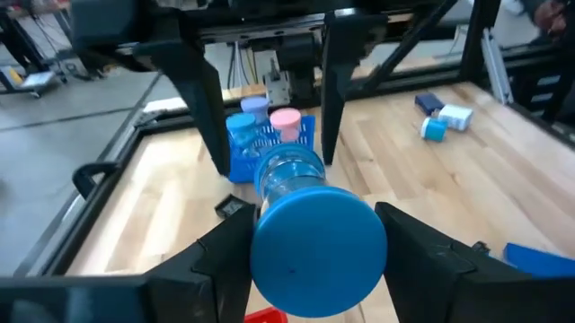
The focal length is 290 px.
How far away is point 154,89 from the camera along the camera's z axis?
3.134m

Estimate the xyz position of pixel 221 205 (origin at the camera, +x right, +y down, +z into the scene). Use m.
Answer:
(-0.098, 0.060, 0.416)

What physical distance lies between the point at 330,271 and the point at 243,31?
0.136 m

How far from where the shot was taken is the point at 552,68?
61.7 cm

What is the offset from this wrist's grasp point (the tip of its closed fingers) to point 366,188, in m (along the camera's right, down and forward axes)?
(0.100, 0.017, 0.311)

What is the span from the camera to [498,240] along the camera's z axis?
1.073 ft

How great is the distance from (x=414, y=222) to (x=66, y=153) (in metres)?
2.881

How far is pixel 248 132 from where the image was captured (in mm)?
420

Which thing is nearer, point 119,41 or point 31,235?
point 119,41

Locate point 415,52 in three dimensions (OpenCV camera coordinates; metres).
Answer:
(0.335, -0.299, 0.771)

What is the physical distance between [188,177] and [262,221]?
1.458 ft

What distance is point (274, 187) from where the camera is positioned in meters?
0.115

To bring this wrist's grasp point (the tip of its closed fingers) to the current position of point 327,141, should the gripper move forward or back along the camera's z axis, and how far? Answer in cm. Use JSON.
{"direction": "forward", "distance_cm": 5.2}

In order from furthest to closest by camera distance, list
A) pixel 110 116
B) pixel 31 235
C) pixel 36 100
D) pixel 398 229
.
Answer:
1. pixel 36 100
2. pixel 110 116
3. pixel 31 235
4. pixel 398 229

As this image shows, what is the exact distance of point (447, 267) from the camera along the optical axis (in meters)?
0.062

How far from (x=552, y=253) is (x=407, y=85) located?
1.351 feet

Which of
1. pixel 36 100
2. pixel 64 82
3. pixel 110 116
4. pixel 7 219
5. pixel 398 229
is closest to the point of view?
pixel 398 229

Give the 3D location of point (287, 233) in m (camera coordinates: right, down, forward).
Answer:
(-0.001, 0.021, 0.086)

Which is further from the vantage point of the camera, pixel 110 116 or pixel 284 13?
pixel 110 116

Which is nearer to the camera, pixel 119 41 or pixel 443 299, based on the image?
pixel 443 299

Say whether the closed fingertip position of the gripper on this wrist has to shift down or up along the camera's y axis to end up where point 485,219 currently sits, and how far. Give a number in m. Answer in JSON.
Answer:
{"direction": "down", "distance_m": 0.048}

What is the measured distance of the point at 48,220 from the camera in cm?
172.1

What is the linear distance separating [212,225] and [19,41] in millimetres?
4442

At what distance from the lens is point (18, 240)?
1625 mm

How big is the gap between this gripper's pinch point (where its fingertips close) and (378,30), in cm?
9.8

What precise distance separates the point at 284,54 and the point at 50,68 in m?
4.426

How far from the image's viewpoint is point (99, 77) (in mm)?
3644
